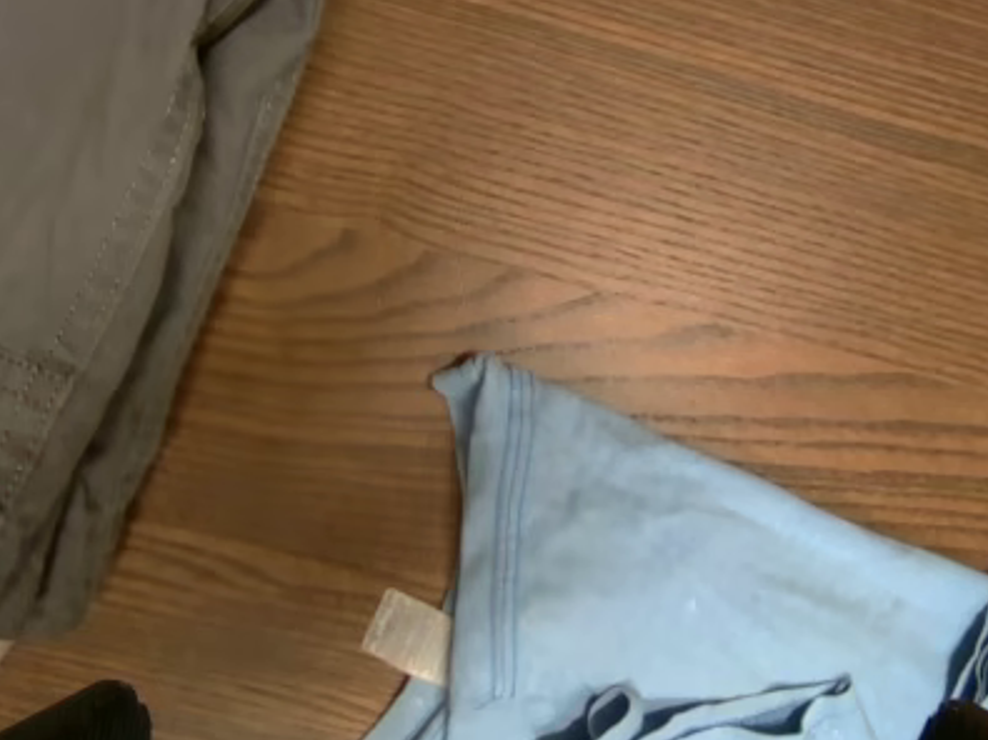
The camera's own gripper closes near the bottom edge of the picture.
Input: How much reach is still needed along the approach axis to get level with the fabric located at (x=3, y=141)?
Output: Approx. 13.8 centimetres
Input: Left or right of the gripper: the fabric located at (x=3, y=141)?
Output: Left
